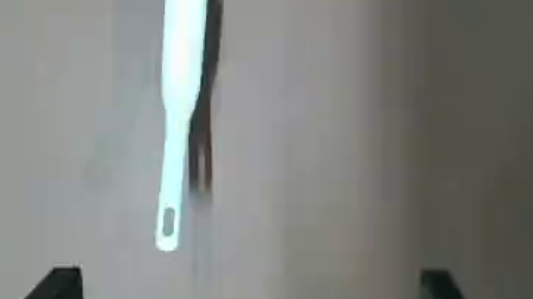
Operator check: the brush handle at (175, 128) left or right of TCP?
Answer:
left
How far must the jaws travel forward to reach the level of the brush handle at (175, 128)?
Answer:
approximately 422 mm
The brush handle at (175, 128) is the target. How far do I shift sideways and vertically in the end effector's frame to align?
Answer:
left 110 mm, down 39 mm
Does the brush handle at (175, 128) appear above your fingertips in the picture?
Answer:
yes
